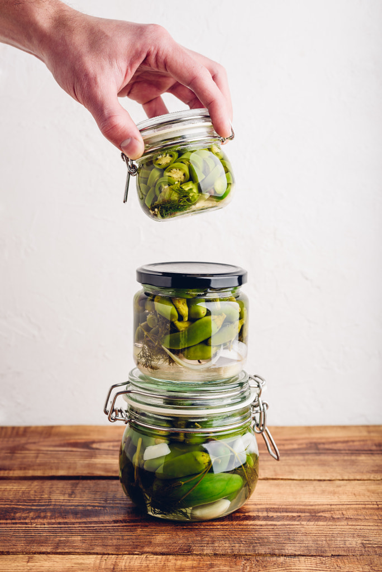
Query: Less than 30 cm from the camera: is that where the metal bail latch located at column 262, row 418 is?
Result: no
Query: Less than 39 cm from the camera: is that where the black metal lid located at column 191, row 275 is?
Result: no
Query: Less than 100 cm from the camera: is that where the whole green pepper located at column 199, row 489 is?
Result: yes
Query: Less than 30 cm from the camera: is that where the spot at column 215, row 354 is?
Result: no
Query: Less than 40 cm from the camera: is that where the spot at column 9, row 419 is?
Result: no
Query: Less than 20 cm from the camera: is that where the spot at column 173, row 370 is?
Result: no
